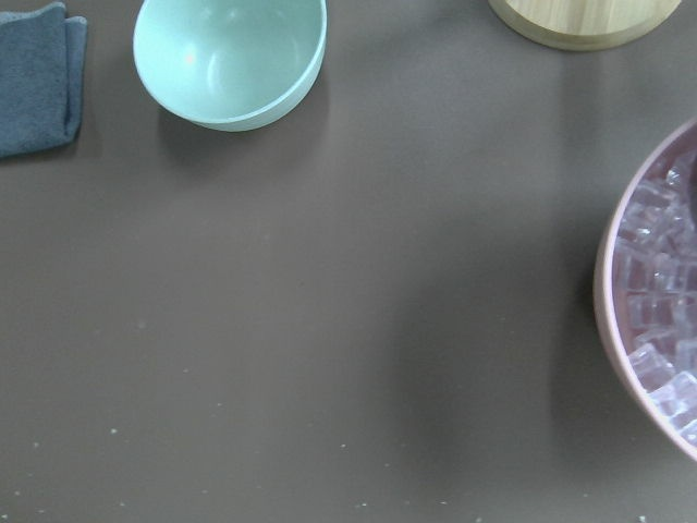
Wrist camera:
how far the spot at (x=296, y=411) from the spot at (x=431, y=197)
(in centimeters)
About 17.6 cm.
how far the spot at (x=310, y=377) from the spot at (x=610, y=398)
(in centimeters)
About 19.4 cm.
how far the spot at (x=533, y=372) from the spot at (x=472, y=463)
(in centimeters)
About 7.1 cm.
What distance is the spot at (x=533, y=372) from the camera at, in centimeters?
I'd estimate 32.8 cm.
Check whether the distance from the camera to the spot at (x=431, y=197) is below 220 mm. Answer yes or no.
no
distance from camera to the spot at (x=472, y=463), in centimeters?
It's about 32.5 cm away.
